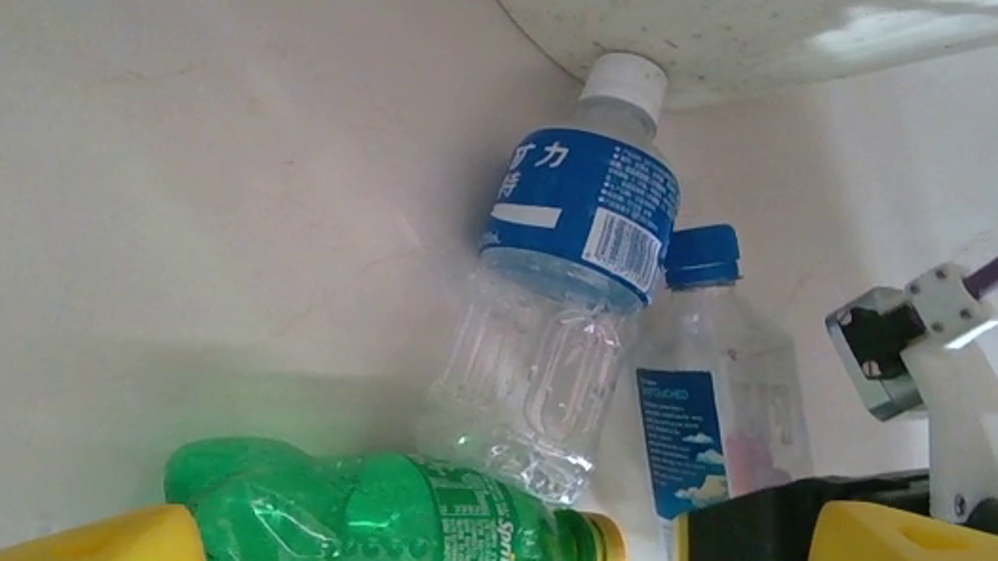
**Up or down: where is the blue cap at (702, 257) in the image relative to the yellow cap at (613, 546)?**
up

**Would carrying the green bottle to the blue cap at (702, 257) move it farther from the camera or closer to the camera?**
farther

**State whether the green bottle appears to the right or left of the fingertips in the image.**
left

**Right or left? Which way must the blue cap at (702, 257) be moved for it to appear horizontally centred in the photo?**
left

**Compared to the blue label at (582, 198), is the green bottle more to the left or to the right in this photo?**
left

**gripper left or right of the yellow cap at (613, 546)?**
left

